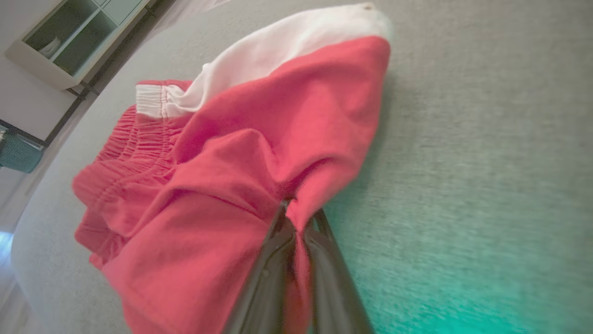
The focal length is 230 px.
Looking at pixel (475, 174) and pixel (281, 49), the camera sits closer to pixel (475, 174).
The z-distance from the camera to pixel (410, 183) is 9cm.
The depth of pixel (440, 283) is 8cm.
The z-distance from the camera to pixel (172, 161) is 12cm.
